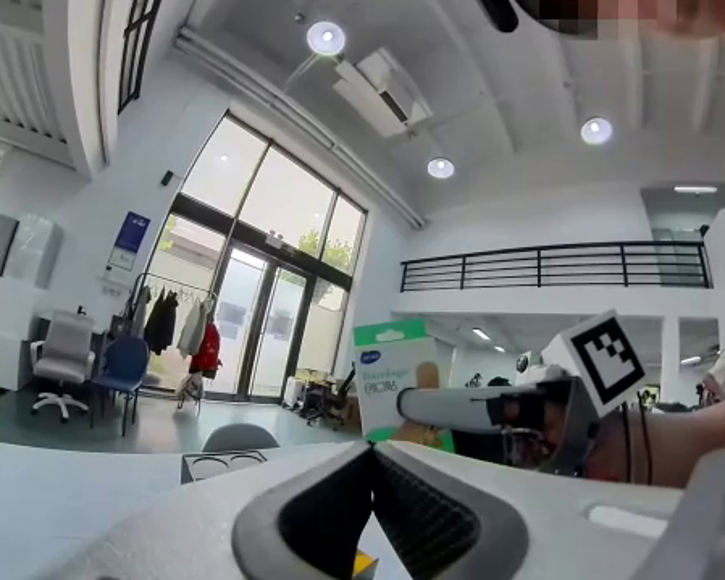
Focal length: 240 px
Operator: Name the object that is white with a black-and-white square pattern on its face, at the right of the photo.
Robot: A fiducial marker cube
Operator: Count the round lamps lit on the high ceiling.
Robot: There are three round lamps lit on the high ceiling.
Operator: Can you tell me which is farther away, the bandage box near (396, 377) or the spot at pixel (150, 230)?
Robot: spot at pixel (150, 230)
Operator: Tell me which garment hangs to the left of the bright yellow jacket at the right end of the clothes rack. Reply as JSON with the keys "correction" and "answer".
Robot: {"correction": "The bright jacket at the right end of the rack is red, not yellow.", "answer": "a pale grey or beige garment"}
